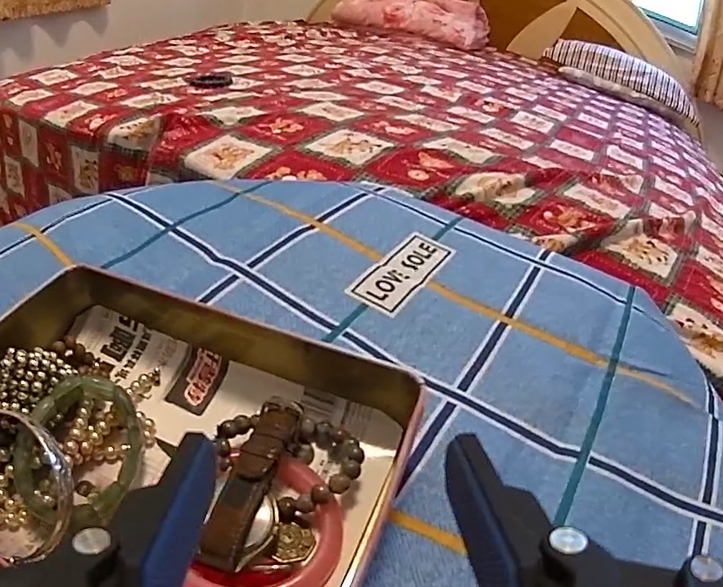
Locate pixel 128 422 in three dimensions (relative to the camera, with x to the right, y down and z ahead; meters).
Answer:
(-0.099, 0.054, 0.192)

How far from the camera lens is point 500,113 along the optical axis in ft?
2.88

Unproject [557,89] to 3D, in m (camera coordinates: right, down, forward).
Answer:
(0.598, -0.617, 1.351)

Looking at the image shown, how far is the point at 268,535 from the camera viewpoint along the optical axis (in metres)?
0.17

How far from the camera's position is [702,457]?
0.22 meters

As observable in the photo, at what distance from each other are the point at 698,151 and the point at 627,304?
134.8cm

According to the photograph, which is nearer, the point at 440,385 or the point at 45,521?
the point at 45,521

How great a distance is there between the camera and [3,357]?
7.81 inches

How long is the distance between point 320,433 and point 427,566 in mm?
76

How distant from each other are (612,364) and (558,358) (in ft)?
0.12

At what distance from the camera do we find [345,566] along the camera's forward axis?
0.17 m

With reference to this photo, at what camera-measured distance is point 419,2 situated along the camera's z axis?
5.852 ft

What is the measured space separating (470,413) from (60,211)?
1.120ft

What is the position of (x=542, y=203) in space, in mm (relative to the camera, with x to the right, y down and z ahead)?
(186, -93, 487)

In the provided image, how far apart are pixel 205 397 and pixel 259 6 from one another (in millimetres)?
2782

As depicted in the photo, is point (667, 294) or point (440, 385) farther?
point (667, 294)

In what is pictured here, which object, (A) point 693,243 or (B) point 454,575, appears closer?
(B) point 454,575

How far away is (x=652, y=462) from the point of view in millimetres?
223

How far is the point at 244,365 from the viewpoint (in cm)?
24.2

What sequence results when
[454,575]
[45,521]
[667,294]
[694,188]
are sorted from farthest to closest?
[694,188] → [667,294] → [454,575] → [45,521]

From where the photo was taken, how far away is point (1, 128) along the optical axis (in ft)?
2.40

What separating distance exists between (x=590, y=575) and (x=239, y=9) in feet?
9.82

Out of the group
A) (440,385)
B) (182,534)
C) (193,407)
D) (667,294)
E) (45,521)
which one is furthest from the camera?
(667,294)
